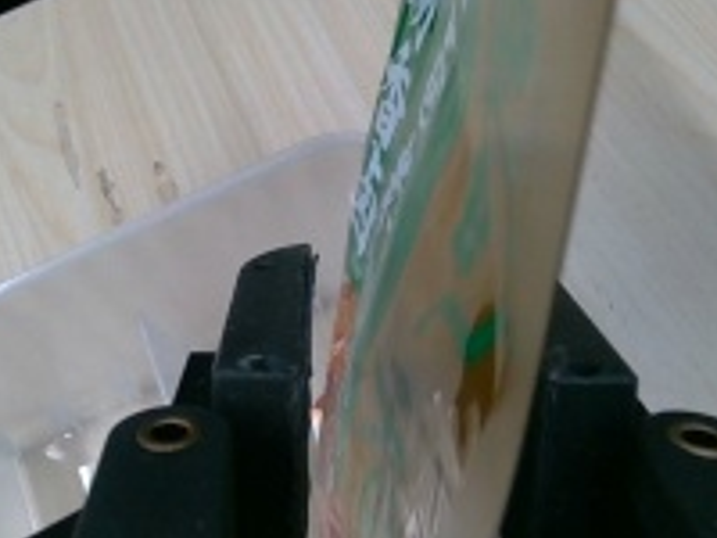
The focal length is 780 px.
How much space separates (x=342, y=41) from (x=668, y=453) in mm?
303

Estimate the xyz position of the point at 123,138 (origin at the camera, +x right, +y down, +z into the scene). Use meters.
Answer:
(-0.104, -0.058, 0.337)

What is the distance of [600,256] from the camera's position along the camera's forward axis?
0.302 meters

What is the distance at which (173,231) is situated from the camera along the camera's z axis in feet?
0.737

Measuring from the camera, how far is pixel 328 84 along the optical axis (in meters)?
0.339

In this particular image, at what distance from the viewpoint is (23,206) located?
1.079 feet

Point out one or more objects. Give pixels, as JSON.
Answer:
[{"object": "packet", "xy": [449, 267]}]

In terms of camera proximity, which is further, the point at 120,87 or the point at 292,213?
the point at 120,87

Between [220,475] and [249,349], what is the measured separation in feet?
0.055

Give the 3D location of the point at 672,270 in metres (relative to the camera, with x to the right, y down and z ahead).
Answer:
(0.116, 0.001, 0.298)

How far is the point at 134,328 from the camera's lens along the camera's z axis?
0.258m

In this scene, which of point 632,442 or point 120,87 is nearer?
point 632,442

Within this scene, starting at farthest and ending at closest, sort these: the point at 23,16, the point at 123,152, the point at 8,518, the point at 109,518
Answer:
the point at 23,16
the point at 123,152
the point at 8,518
the point at 109,518

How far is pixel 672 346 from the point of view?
288mm

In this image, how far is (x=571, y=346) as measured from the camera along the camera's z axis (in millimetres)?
81

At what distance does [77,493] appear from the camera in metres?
0.282

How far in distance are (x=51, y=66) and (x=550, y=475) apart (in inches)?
13.49

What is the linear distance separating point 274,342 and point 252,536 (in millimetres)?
19
